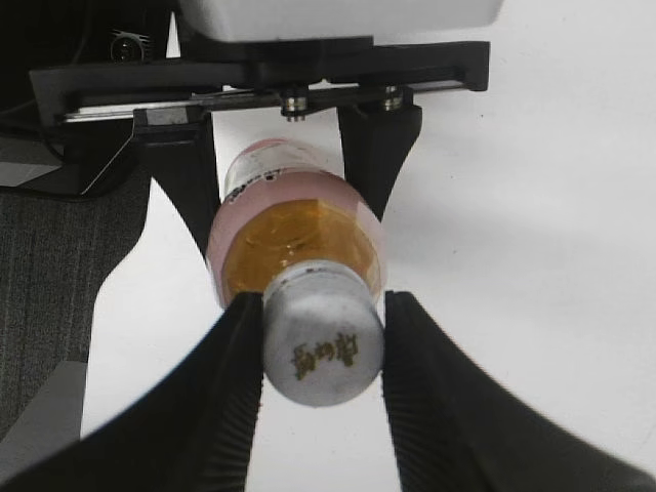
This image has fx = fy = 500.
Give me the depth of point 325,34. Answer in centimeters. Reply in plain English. Its depth is about 10.3 centimeters.
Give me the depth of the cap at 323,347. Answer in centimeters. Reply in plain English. Its depth is about 11.4 centimeters.
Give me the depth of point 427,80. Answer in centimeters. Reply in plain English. Its depth is about 19.5 centimeters.
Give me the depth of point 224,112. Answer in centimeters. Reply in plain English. Its depth is about 31.1 centimeters.
